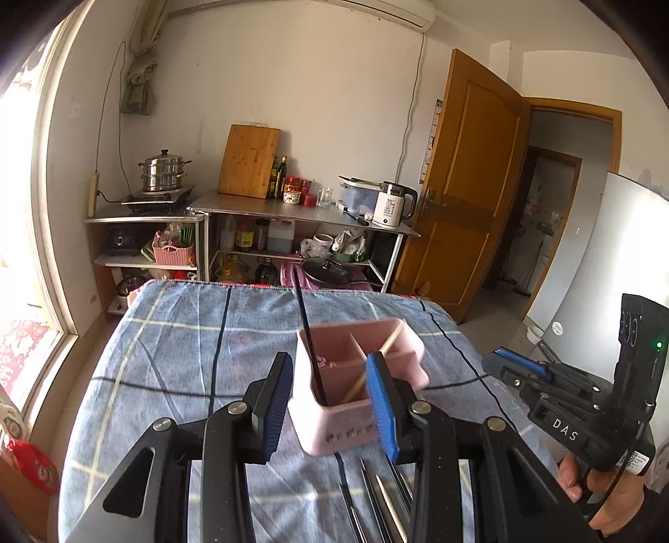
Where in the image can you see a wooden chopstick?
[387,345]

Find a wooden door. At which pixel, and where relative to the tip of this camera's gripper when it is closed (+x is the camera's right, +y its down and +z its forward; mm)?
[464, 176], offset (815, -748, 1175)

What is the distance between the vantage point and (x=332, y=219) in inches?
49.90

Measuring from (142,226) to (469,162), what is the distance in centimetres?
192.6

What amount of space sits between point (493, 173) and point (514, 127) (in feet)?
1.416

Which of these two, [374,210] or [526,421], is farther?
[374,210]

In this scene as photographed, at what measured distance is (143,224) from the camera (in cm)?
108.5

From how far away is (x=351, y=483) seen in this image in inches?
9.88

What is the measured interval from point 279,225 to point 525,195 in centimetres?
299.4

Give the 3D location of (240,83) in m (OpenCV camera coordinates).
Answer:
(-0.547, -1.258, 1.091)

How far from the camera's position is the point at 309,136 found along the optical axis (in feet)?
4.479

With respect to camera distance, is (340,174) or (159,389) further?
(340,174)

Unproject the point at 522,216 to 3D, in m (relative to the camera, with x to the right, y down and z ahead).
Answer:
(2.559, -1.017, 2.629)

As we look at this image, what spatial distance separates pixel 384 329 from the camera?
33.6 centimetres

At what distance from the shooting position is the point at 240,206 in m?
1.197

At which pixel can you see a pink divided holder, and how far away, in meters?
(356, 418), 0.261 meters

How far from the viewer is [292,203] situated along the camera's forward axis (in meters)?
1.411

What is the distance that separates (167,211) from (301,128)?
91.6 centimetres

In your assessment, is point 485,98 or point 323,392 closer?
point 323,392

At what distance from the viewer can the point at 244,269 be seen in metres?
1.618

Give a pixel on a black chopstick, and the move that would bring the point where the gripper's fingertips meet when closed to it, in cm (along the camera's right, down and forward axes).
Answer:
(307,334), offset (-2.6, 1.2, 14.9)

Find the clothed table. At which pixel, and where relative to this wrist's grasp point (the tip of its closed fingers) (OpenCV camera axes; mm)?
(176, 359), offset (-253, 75, 223)
